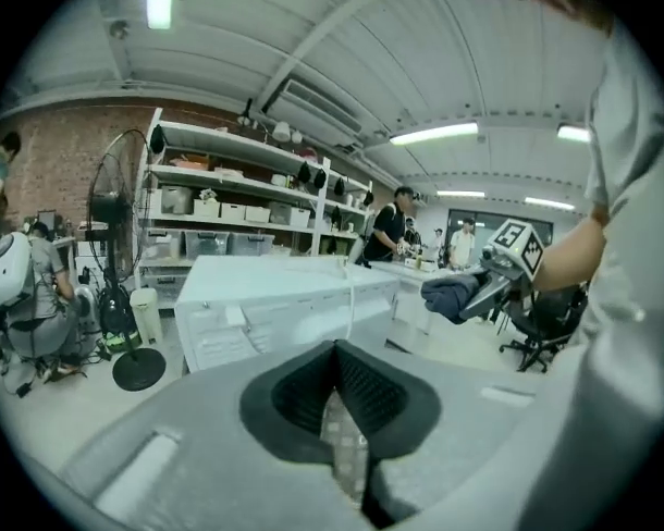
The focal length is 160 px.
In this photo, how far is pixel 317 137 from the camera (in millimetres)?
2360

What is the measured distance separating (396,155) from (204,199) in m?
3.54

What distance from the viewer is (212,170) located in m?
1.49

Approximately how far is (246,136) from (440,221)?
17.621ft

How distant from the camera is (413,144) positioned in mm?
2485

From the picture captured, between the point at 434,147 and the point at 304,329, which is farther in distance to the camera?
the point at 434,147

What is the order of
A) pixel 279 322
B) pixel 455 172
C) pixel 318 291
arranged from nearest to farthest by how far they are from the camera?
pixel 279 322 < pixel 318 291 < pixel 455 172

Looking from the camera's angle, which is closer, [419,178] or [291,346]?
[291,346]

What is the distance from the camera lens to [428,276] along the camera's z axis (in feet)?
3.92

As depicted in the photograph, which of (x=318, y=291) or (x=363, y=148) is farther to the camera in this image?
(x=363, y=148)

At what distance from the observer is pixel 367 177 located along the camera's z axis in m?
3.47

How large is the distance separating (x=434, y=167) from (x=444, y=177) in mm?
461

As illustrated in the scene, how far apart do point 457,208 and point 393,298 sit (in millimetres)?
5658

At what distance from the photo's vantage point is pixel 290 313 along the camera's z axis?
228 millimetres

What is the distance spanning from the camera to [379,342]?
363 millimetres

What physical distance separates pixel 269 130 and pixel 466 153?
3.47 m

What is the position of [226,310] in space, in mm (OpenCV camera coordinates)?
(-122, 53, 170)

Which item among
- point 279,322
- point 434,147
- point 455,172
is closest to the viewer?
point 279,322

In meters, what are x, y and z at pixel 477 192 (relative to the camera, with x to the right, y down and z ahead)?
(3.667, -1.848, 3.123)

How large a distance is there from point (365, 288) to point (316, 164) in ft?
6.92

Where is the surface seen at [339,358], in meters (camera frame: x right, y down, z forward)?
(0.004, 0.060, 0.098)

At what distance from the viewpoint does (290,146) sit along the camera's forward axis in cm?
184.2

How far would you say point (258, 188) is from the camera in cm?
166.5
